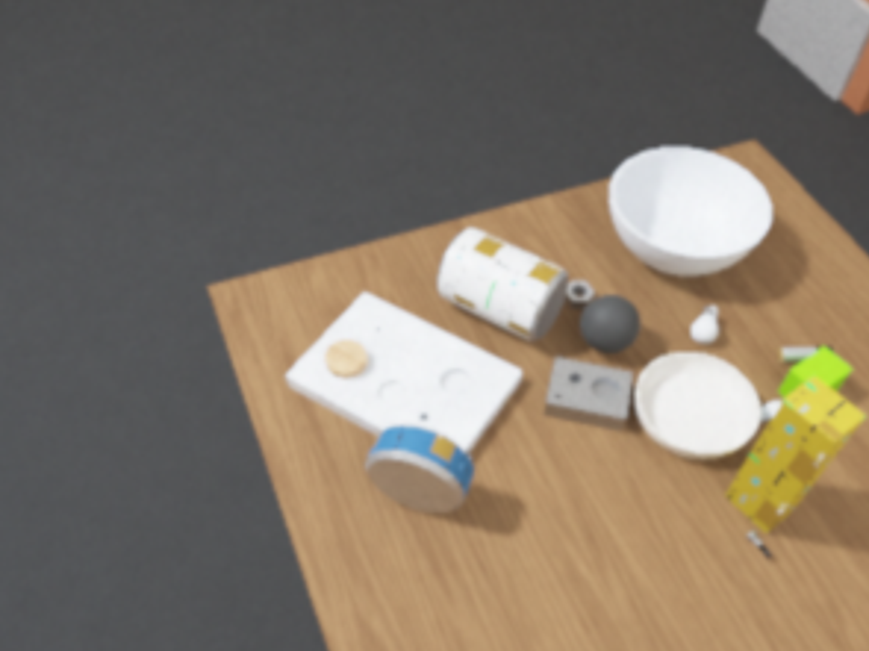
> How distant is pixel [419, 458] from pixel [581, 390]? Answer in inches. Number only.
7.6
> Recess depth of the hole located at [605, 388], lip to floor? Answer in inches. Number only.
0.3
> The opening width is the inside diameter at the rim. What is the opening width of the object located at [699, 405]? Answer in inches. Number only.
4.2
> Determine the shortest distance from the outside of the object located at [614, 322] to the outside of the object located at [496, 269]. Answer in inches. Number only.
1.0
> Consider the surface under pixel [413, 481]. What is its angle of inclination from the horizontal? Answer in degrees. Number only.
90
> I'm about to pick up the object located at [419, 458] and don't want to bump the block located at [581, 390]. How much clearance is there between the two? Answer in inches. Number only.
4.2
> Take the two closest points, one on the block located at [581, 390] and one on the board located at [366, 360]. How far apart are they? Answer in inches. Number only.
1.1
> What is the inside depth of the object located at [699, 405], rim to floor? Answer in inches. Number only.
0.9
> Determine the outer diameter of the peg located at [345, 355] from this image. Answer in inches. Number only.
1.6
